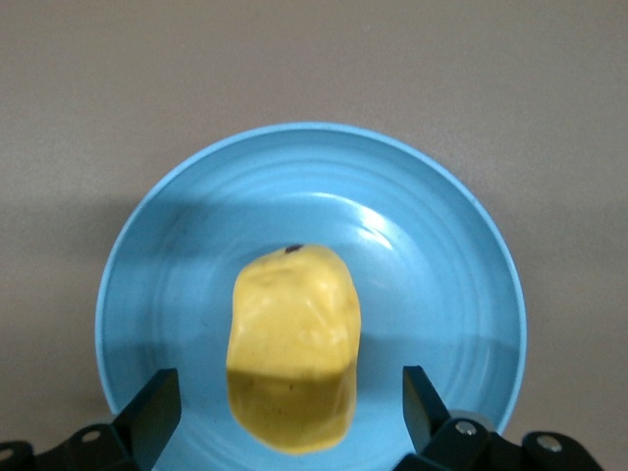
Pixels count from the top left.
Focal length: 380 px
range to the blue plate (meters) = 0.184
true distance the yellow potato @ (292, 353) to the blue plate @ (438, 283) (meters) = 0.081
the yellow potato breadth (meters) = 0.052
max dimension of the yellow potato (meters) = 0.085
